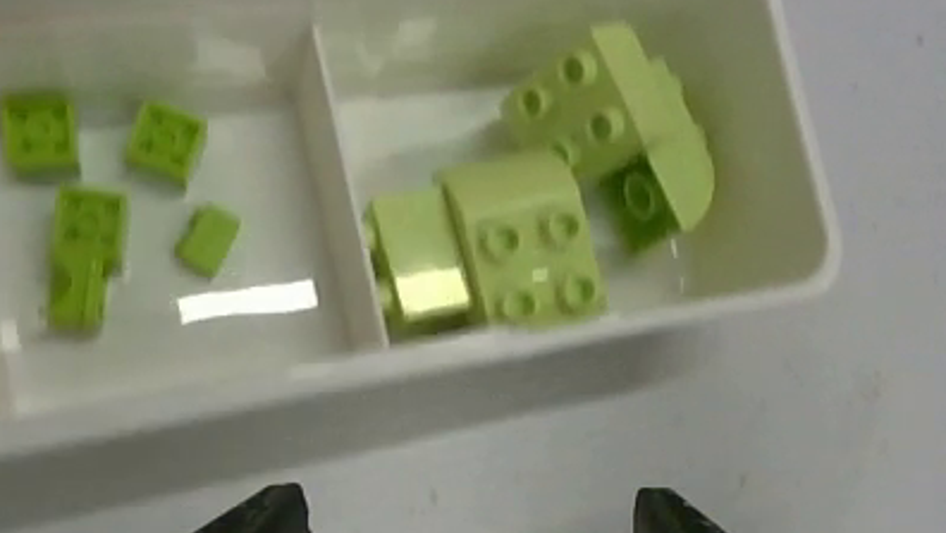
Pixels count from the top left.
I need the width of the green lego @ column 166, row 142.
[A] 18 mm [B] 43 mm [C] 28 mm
[A]

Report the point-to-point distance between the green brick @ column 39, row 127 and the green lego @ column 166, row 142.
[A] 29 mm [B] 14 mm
[A]

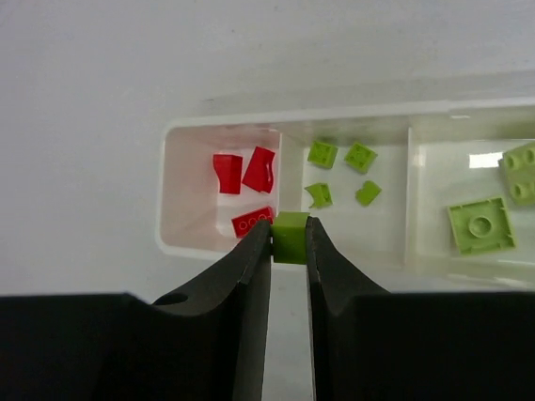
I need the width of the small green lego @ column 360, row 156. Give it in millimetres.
19 mm.

